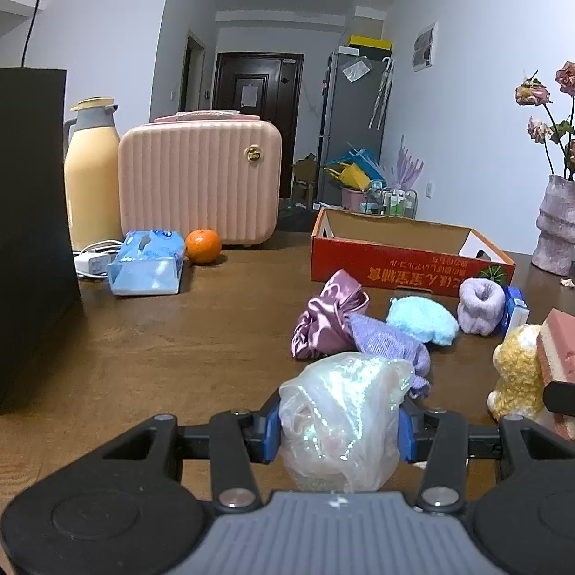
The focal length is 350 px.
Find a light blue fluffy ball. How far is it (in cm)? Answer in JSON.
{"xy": [420, 319], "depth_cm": 38.7}
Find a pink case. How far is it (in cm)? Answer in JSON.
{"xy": [198, 182], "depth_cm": 54.0}
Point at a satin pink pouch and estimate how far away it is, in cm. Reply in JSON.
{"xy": [323, 316], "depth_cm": 34.3}
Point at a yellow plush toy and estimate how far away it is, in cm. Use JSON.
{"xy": [516, 372], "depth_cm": 23.7}
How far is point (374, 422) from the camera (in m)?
0.113
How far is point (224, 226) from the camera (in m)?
0.589
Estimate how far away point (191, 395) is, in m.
0.285
